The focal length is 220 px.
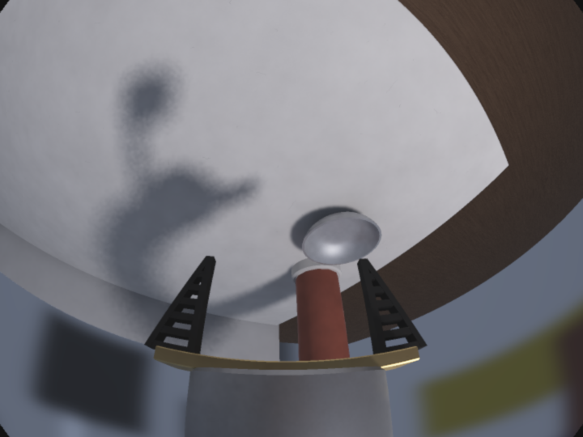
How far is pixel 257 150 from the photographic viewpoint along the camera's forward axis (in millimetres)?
214

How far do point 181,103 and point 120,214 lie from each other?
8.45 inches

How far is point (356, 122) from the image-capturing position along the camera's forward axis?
19.4 centimetres

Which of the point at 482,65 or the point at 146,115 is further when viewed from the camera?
the point at 482,65

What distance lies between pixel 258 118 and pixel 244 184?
0.083 meters

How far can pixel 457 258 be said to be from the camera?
6.669 ft

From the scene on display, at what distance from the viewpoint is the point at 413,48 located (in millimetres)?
133

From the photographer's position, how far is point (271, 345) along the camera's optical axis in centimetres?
64.1

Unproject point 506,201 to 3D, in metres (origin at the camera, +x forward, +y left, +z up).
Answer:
(1.356, -1.977, 0.153)

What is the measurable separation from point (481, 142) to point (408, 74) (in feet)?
0.480

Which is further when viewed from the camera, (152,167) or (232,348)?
(232,348)

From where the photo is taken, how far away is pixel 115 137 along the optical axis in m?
0.181

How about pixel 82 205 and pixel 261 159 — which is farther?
pixel 82 205

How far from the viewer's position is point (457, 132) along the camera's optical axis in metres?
0.192

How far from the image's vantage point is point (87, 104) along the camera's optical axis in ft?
0.472

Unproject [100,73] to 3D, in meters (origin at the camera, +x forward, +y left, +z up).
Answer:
(0.125, 0.187, 0.142)

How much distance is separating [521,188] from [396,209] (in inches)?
85.98

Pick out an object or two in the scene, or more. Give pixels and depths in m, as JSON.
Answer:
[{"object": "bowl", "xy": [341, 239], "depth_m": 0.325}]
